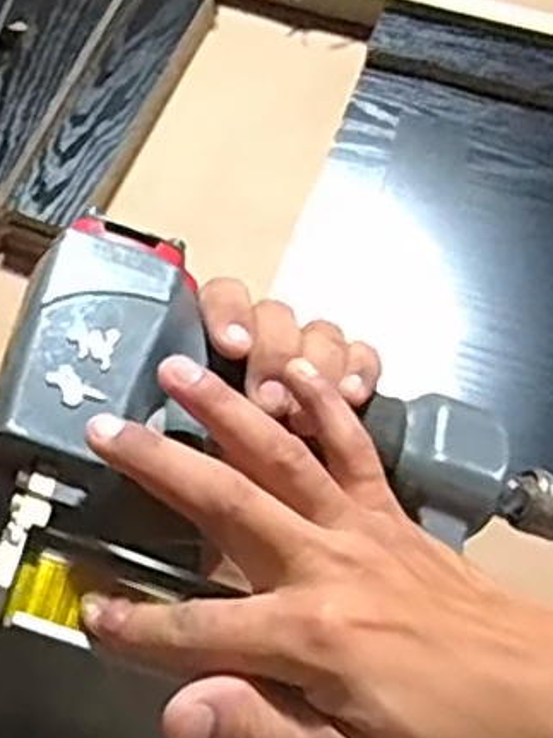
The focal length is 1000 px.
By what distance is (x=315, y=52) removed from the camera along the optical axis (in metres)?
0.895

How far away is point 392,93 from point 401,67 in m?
0.026

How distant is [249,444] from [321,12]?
0.665m

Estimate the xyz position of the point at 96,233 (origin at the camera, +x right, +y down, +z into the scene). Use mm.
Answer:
(-70, -53, 383)

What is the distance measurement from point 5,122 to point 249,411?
509 millimetres

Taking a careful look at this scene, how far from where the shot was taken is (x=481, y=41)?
2.828 feet

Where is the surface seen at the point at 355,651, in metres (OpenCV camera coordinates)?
(0.022, 0.082, 0.298)

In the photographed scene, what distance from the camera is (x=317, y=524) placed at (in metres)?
0.324

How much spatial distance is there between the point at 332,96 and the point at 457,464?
542 mm

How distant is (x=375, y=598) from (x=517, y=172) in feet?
1.934

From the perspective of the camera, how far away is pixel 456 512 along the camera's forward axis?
1.276 ft

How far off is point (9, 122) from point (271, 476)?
52.3cm

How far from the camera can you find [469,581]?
1.108 feet

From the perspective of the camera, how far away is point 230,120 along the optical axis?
860 millimetres

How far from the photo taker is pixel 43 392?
13.48 inches

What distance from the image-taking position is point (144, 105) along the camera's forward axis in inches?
31.51

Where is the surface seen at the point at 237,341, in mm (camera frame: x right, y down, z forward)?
(-16, -11, 380)

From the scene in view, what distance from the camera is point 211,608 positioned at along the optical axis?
0.314 meters
